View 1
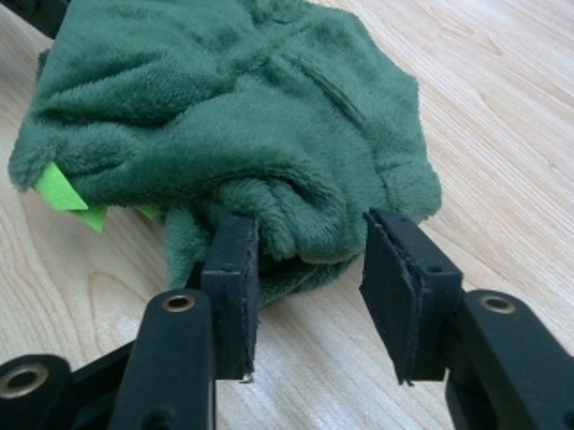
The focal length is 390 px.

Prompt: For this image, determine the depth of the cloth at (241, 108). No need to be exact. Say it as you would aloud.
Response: one hundred twenty millimetres

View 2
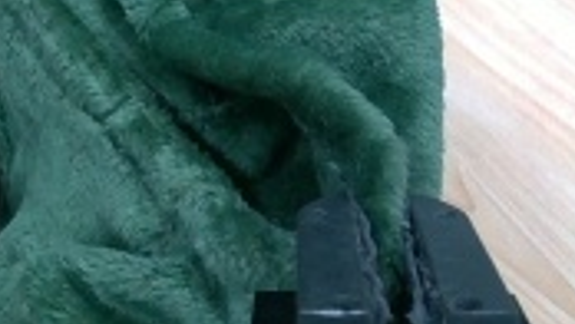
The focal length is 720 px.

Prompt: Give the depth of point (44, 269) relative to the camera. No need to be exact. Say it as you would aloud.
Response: one hundred thirty-seven millimetres

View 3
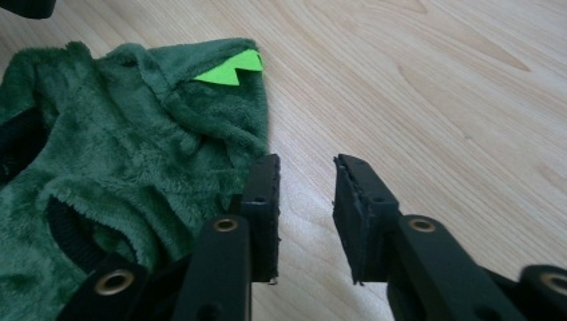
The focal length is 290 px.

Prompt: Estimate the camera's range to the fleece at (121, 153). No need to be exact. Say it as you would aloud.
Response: one hundred forty-five millimetres

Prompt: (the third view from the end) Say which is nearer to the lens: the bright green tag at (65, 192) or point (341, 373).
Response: the bright green tag at (65, 192)

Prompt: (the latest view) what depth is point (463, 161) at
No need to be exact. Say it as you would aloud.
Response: one hundred fifty-two millimetres

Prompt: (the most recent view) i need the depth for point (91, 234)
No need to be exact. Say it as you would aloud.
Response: one hundred twenty-four millimetres

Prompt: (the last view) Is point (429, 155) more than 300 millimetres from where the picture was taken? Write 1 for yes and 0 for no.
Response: 0

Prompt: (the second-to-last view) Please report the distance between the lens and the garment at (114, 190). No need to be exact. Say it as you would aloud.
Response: one hundred thirty-two millimetres

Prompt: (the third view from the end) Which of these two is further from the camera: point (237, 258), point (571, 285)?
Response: point (571, 285)

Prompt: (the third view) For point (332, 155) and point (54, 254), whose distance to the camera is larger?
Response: point (332, 155)

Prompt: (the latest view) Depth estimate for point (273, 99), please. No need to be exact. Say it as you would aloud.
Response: one hundred seventy-five millimetres

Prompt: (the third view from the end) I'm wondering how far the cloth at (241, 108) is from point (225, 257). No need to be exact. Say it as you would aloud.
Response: sixty millimetres

